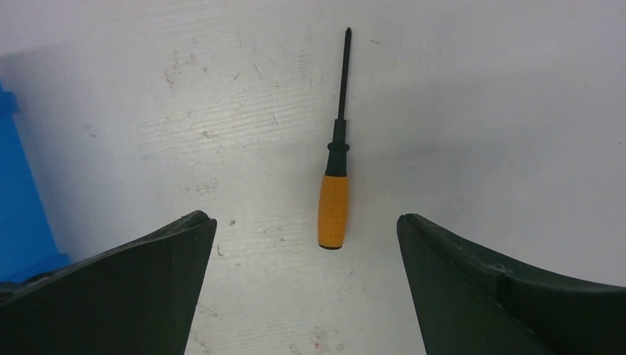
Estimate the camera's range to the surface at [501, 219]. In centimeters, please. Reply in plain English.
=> Seen from the camera, the surface at [501, 219] lies at a depth of 25.0cm.
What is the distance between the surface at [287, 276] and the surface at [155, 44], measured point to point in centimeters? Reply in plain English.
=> The Euclidean distance from the surface at [287, 276] to the surface at [155, 44] measures 21.0cm.
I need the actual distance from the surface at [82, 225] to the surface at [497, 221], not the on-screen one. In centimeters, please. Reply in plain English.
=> distance from the surface at [82, 225] to the surface at [497, 221] is roughly 34.3cm
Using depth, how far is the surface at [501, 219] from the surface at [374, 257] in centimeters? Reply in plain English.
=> The direct distance between the surface at [501, 219] and the surface at [374, 257] works out to 10.4cm.
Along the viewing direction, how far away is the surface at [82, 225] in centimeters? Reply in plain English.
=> The camera sees the surface at [82, 225] at a depth of 27.0cm.
